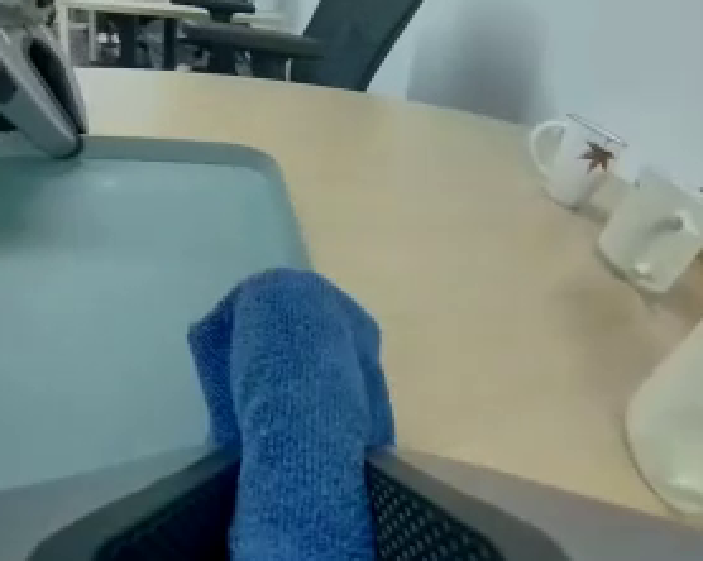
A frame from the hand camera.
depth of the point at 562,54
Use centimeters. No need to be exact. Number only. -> 73
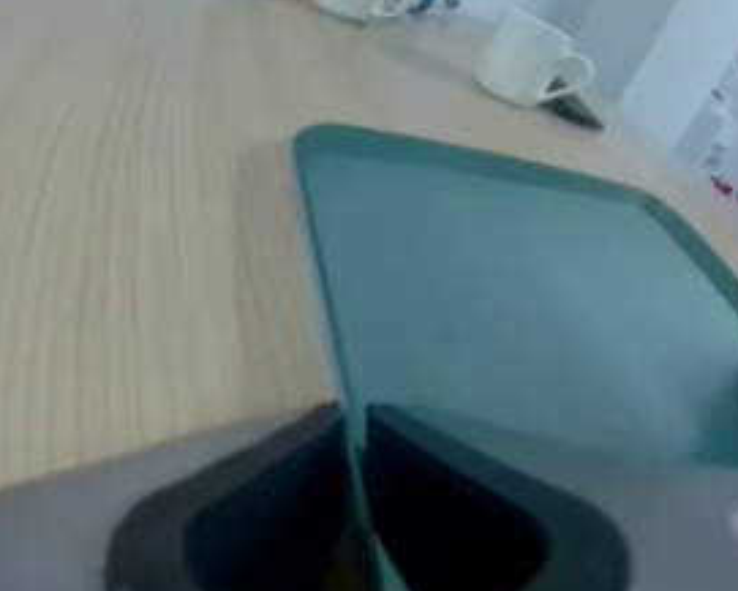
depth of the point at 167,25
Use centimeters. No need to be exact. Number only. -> 25
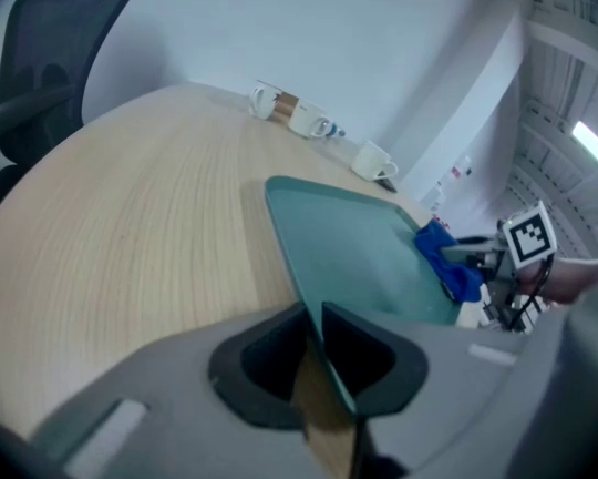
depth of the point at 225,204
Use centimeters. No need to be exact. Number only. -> 15
